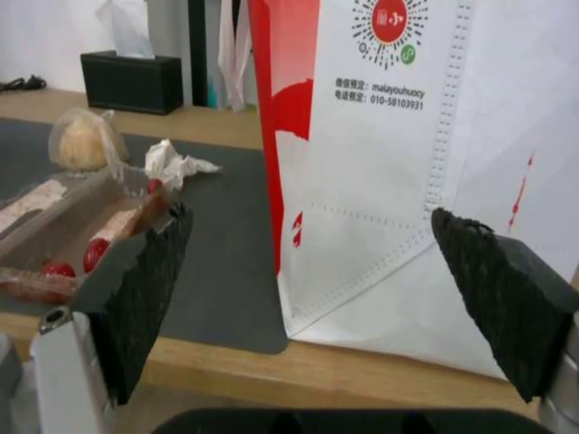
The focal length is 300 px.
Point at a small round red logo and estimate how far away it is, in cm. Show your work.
Location: (386, 18)
Edges: (371, 22), (406, 22)
Apparent size = 406 - 371 = 35 px
Actual size ≈ 2.1 cm
Depth = focal length * actual size / apparent size = 300 * 2.1 / 35 = 18.0 cm
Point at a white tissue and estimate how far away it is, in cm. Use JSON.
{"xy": [123, 18], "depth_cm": 71.0}
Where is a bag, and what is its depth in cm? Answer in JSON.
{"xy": [404, 107], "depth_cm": 18.8}
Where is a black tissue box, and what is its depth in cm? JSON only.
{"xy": [119, 83], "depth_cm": 72.6}
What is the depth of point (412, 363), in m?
0.244
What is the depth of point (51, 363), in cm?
6.1
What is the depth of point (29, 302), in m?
0.267
